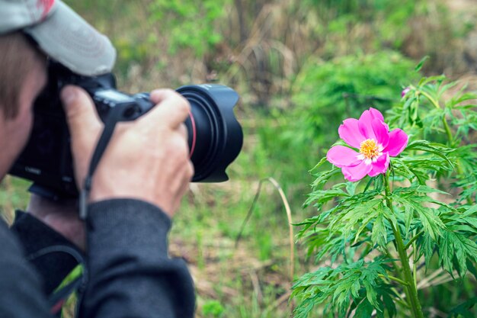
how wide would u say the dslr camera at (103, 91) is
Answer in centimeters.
12.0 centimetres
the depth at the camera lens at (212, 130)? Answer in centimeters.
87.6 centimetres
